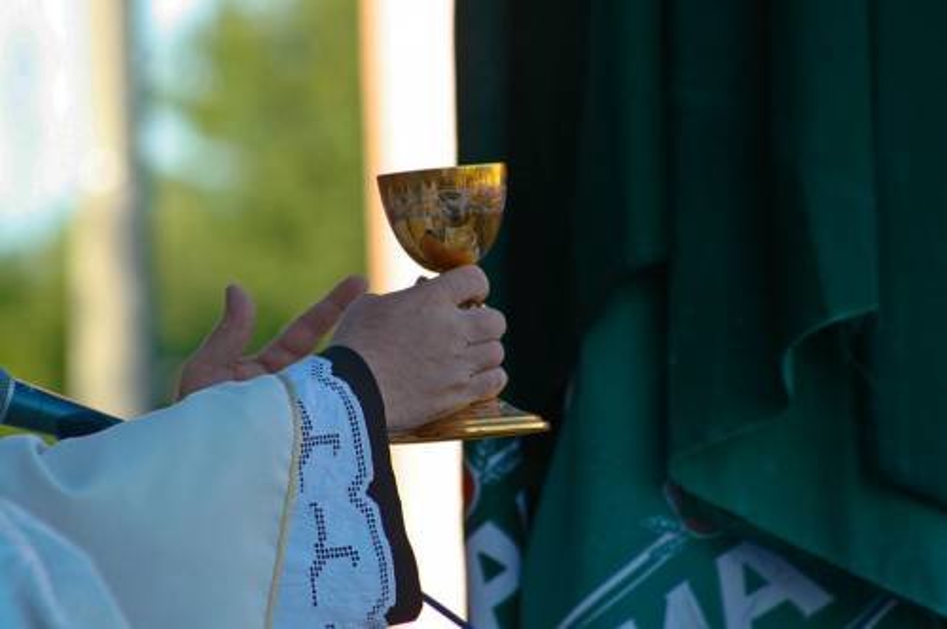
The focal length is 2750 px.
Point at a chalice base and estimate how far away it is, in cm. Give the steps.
Pixel: (476, 425)
Edges: (389, 436), (546, 421)
Span in pixels = √((546 − 389)² + (436 − 421)²) = 158 px
True span ≈ 11.9 cm
Distance from the camera = focal length × true span / span in pixels = 2750 × 11.9 / 158 = 207.1 cm
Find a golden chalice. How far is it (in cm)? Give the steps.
Pixel: (446, 245)
Edges: (440, 169), (478, 438)
Span in pixels = √((478 − 440)² + (438 − 169)²) = 272 px
True span ≈ 21.1 cm
Distance from the camera = focal length × true span / span in pixels = 2750 × 21.1 / 272 = 213.3 cm
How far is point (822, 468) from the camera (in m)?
2.350
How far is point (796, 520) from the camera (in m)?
2.342
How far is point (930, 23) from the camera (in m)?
2.287
